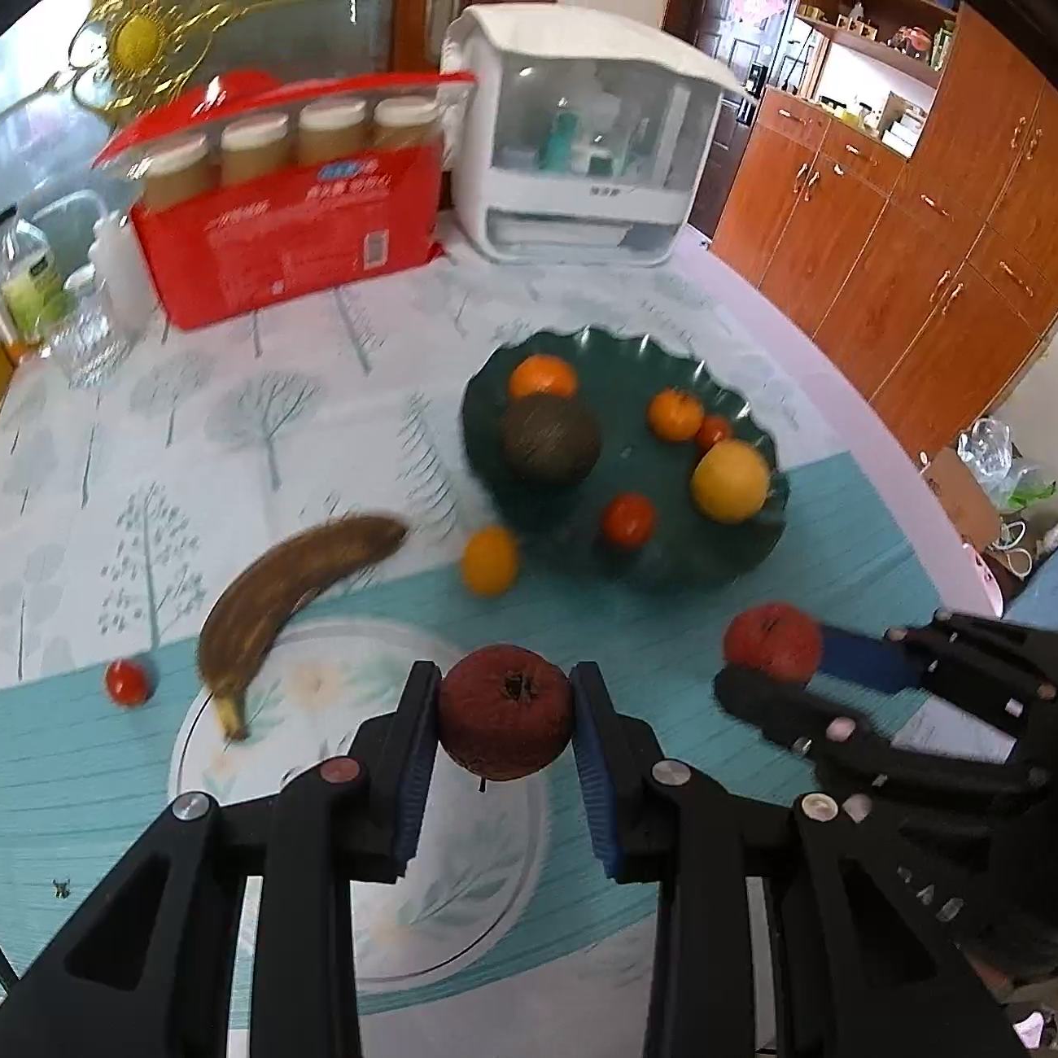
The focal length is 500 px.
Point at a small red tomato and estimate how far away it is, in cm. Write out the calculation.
Pixel: (628, 519)
Edge pixels: (603, 514), (653, 527)
Apparent size = √((653 − 603)² + (527 − 514)²) = 52 px
True size ≈ 3.1 cm
Distance = focal length × true size / apparent size = 500 × 3.1 / 52 = 29.8 cm
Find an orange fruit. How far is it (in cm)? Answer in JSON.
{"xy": [542, 373], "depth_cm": 31.9}
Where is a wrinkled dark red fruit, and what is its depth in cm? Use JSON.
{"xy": [506, 703], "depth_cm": 10.1}
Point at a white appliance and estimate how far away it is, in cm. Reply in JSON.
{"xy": [583, 141], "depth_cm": 36.7}
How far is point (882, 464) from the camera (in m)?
0.394
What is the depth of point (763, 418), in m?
0.395
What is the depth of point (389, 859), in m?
0.065
